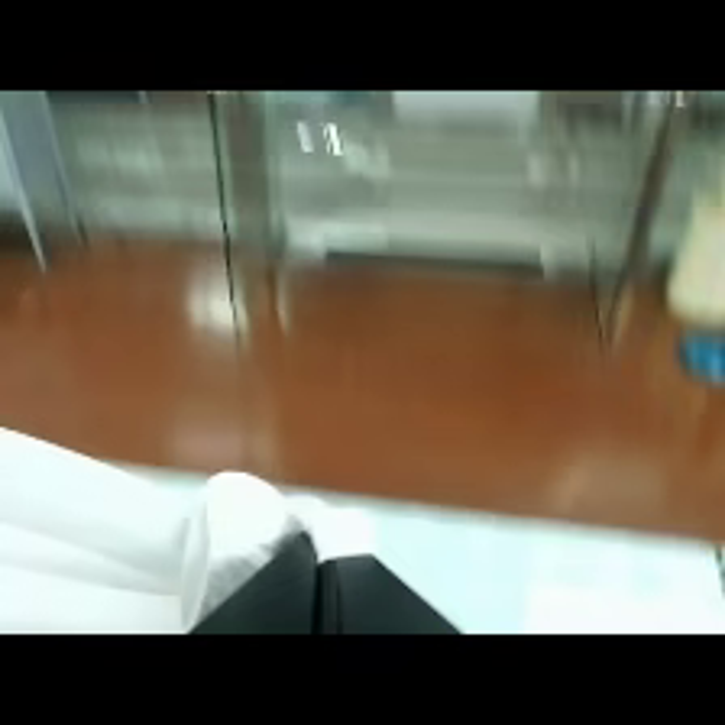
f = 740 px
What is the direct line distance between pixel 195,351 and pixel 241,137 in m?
Looks like 0.74 m.
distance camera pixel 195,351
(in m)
Looks like 2.34 m.
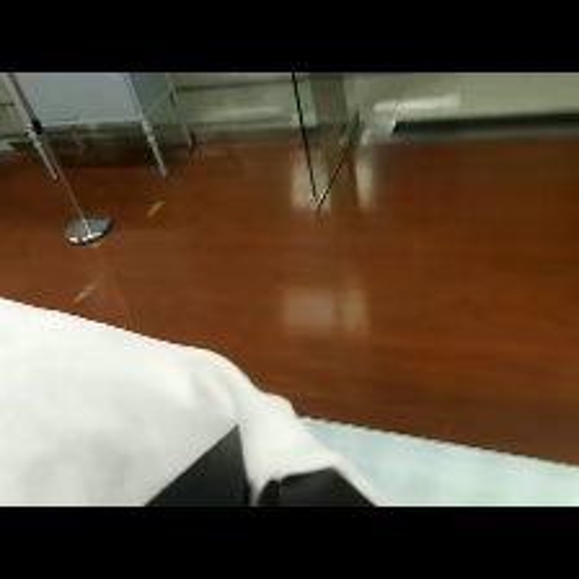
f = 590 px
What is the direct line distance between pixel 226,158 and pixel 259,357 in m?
Looks like 1.24 m.
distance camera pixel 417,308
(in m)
Looks like 1.80 m.
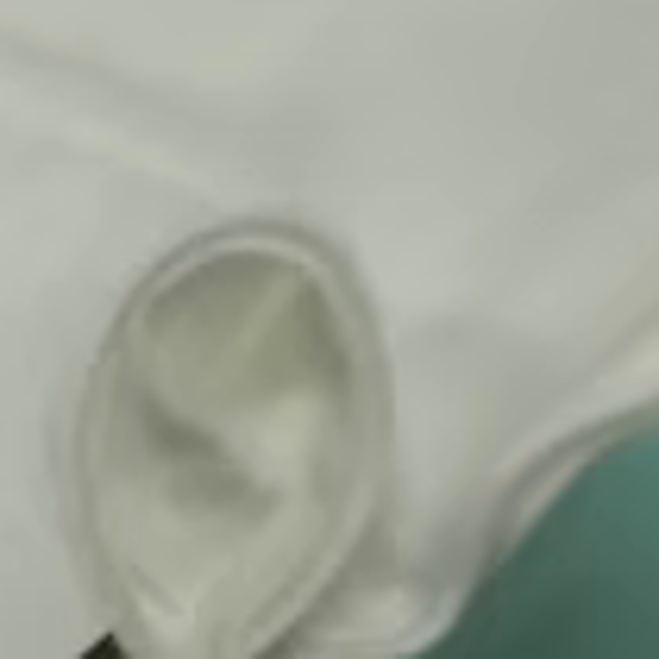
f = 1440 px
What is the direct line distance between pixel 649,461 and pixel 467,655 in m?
Looks like 0.07 m.
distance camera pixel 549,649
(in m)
Looks like 0.34 m.
